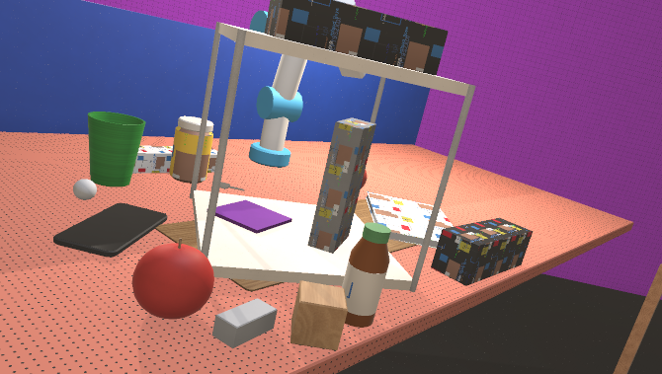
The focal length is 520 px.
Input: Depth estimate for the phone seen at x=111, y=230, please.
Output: 66.8 centimeters
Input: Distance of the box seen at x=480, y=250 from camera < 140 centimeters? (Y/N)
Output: Y
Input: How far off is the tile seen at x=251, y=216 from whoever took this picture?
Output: 78.7 centimeters
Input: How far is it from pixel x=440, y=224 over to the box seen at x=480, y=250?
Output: 23.7 centimeters
